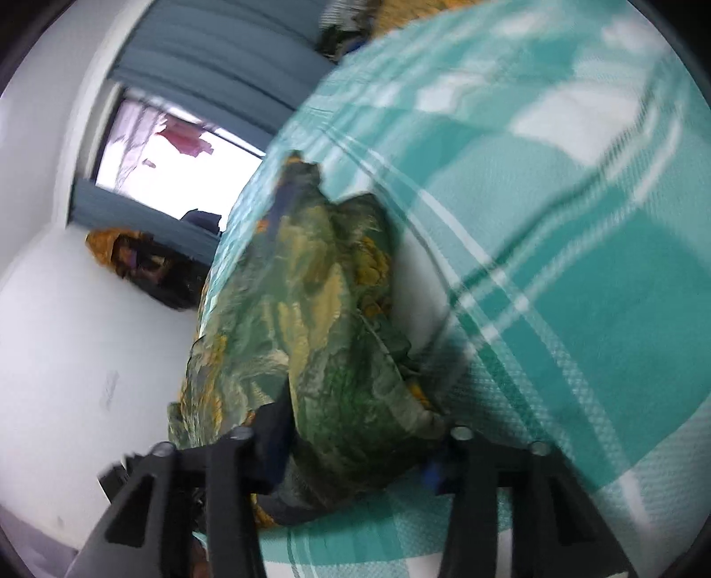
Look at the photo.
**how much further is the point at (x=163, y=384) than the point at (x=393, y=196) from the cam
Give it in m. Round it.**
Depth difference is 1.44 meters.

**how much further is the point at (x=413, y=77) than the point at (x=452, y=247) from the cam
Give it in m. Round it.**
Depth difference is 0.17 meters.

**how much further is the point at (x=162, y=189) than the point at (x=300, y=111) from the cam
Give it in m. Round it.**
Depth difference is 1.46 meters.

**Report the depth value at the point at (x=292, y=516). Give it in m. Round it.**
Roughly 0.10 meters from the viewpoint.

